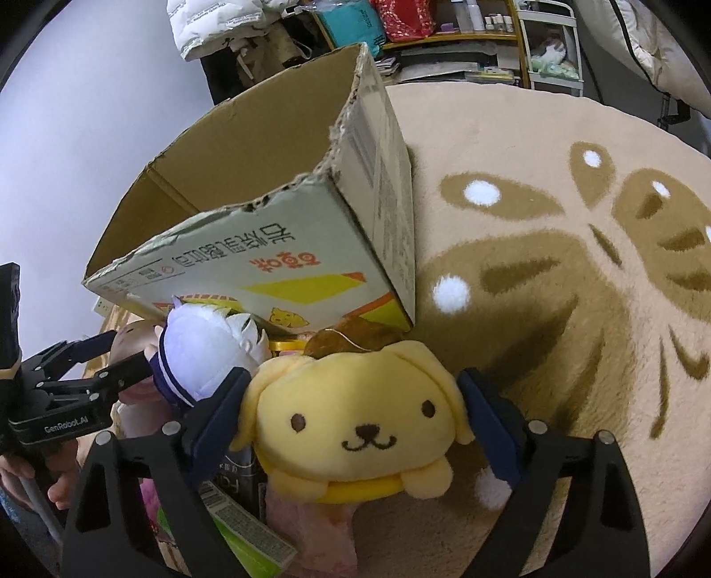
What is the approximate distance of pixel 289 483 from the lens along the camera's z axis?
7.7cm

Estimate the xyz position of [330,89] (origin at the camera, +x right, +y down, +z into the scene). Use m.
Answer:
(-0.017, -0.138, 0.146)

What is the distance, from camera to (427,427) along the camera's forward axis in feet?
0.274

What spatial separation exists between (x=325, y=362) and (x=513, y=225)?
143 mm

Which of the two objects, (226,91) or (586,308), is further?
(226,91)

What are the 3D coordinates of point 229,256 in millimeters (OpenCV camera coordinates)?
(-43, -13, 88)

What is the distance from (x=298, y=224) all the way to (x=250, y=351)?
0.085m

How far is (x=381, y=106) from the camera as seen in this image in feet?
0.383

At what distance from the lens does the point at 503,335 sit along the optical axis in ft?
0.409

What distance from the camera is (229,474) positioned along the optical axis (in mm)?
117

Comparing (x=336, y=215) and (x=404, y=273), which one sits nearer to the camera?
(x=336, y=215)

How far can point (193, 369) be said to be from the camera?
11.7 centimetres

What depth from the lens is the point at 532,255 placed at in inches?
5.39

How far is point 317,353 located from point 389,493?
6.5 centimetres

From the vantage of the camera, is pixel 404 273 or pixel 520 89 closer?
pixel 404 273

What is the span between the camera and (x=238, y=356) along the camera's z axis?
0.126 meters

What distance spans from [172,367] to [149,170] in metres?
0.221

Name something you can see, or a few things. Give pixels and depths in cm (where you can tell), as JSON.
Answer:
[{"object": "purple doll", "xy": [200, 347], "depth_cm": 11.9}, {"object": "yellow dog plush", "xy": [355, 422], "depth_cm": 8.0}, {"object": "green packet", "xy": [249, 538]}]
